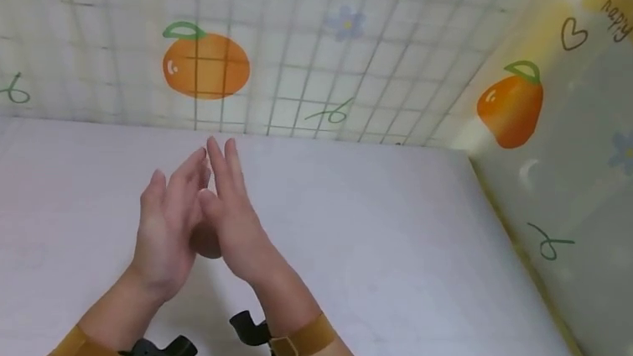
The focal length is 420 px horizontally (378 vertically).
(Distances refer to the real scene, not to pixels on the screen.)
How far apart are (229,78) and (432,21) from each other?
1.225 ft

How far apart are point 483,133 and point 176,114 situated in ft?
2.109

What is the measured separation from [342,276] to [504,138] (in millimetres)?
437

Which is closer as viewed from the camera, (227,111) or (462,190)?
(227,111)

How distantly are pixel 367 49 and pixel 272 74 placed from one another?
0.180m

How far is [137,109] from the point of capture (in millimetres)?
805

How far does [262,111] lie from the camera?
84.4cm

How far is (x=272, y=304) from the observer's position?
1.485 feet

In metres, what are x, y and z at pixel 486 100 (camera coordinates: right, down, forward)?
(0.340, -0.175, 0.853)

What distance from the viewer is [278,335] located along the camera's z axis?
453mm

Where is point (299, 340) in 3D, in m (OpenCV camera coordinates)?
(-0.018, 0.180, 0.437)

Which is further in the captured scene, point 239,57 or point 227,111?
point 227,111

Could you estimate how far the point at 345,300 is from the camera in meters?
0.684

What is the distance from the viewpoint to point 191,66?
725 mm

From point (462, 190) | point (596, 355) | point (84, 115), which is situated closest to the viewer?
point (596, 355)

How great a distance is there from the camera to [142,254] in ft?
1.271

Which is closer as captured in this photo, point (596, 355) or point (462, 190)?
point (596, 355)

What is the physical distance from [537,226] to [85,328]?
0.717m

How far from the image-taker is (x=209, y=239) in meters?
0.456

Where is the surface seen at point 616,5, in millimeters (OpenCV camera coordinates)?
(431, -277, 616)

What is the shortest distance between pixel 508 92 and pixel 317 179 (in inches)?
16.64

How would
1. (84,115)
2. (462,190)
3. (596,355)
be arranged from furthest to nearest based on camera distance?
1. (462,190)
2. (84,115)
3. (596,355)

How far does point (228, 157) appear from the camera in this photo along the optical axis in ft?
1.676
